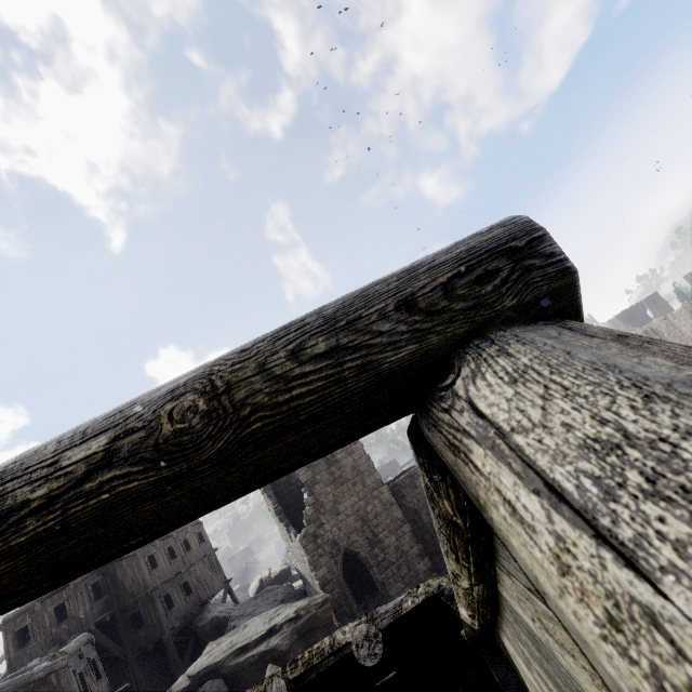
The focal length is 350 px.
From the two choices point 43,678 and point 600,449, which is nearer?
point 600,449

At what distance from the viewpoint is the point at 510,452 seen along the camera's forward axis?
0.61m

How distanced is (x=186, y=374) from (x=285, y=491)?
2609 cm

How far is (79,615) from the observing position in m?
20.0

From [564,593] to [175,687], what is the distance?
2252cm

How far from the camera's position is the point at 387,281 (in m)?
1.03

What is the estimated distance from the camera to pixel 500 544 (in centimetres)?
129

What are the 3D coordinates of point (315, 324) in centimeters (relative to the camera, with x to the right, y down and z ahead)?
(-9, -6, 101)

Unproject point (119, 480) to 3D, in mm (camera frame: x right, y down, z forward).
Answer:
(-621, 369, 949)

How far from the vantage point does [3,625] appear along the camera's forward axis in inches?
797

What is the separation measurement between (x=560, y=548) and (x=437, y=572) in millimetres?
24997

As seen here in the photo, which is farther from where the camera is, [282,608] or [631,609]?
[282,608]

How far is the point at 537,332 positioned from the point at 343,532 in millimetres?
21414

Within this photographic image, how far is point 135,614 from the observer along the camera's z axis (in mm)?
25781

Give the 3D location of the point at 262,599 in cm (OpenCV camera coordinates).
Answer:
(-531, 1605, 2191)

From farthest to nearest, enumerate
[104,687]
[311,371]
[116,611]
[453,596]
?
1. [116,611]
2. [104,687]
3. [453,596]
4. [311,371]

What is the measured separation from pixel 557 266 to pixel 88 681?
73.7 ft

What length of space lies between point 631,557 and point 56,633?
30506 millimetres

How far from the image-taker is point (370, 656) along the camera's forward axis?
2912mm

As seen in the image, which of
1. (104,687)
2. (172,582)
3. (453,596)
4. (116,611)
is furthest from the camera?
(172,582)

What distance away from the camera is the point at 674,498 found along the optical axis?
1.26ft

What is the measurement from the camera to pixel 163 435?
0.96m

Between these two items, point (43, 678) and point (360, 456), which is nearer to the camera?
point (43, 678)
